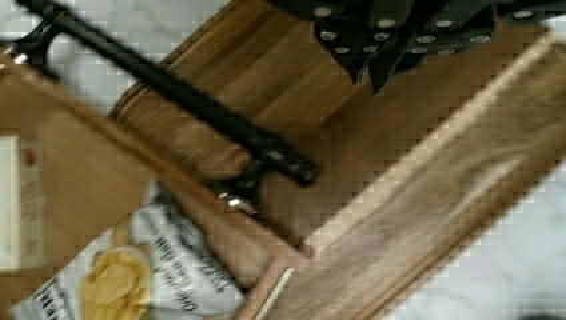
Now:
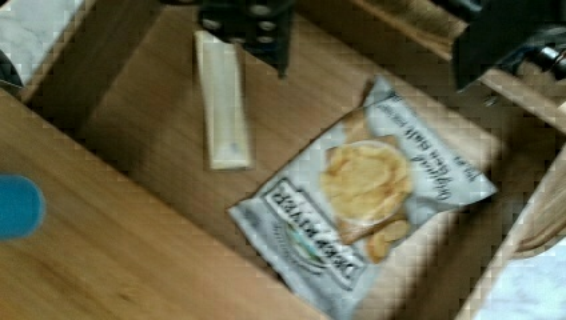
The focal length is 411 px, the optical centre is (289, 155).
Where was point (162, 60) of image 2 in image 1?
out of view
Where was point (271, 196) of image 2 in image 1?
[40, 298]
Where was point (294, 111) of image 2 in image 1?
[86, 209]
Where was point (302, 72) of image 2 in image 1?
[97, 170]
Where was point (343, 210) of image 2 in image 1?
[88, 318]
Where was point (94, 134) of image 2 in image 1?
out of view
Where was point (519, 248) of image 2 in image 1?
out of view
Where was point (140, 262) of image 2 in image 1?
out of view
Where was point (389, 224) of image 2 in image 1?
out of view
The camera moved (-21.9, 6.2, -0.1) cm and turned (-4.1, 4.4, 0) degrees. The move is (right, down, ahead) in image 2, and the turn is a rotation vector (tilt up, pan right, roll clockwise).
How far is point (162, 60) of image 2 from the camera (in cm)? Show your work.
Match in image 1: out of view, so can't triangulate
Depth by eye ≈ 38.0 cm
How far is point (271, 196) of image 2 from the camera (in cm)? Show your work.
Match in image 1: (40, 298)
Lens distortion: small
Corrected for the turn = (40, 298) rotated by (4.1, -4.4, 0) degrees = (1, 272)
Shift in x = 1 − 271 = -270 px
Pixels from centre = 1 − 289 = -288 px
Depth = (focal length × move right − pixels from centre × move ahead) / shift = (411 × (-21.9) − (-288) × (-0.1)) / (-270) = (-9000.9 − 28.8) / (-270) = -9029.7 / (-270) = 33.4 cm
